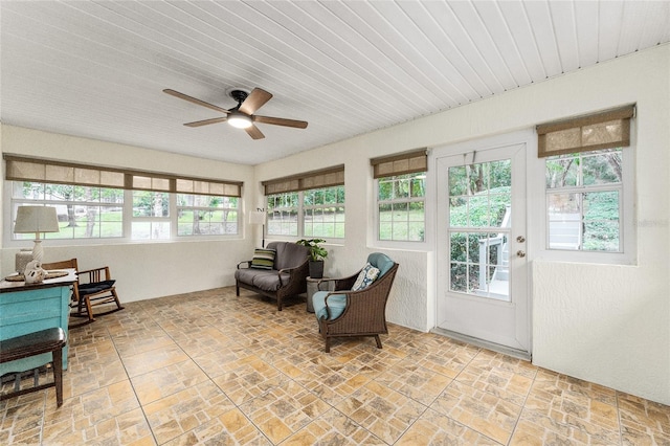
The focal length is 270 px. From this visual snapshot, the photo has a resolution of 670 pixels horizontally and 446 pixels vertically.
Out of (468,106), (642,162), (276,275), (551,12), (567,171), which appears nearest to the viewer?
(551,12)

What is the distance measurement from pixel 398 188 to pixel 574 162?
189 centimetres

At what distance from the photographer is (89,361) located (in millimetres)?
2623

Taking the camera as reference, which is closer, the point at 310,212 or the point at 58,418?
the point at 58,418

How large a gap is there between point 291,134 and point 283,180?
1.70 meters

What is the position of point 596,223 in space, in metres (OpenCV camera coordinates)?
(2.35, 0.00, 2.44)

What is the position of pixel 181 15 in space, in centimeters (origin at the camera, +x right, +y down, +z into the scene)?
(-97, -131, 172)

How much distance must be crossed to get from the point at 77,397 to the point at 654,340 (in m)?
4.43

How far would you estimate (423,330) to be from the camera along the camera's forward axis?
3.39 meters

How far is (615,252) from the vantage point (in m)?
2.34

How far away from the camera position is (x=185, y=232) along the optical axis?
5465 millimetres

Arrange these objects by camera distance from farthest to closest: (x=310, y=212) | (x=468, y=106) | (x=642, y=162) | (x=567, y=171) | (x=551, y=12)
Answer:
1. (x=310, y=212)
2. (x=468, y=106)
3. (x=567, y=171)
4. (x=642, y=162)
5. (x=551, y=12)

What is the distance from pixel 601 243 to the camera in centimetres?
241

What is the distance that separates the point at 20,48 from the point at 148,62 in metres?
0.85

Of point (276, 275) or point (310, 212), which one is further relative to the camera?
point (310, 212)

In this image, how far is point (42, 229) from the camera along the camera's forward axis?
8.36ft

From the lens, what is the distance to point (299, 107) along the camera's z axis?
10.3ft

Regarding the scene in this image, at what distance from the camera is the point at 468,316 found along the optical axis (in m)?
3.21

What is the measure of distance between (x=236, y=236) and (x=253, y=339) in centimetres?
346

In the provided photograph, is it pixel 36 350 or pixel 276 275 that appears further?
pixel 276 275

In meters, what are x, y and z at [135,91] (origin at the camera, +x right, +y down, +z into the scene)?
(-2.00, -1.32, 2.72)

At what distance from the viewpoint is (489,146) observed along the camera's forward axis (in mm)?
3031

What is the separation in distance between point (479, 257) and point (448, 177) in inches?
40.1
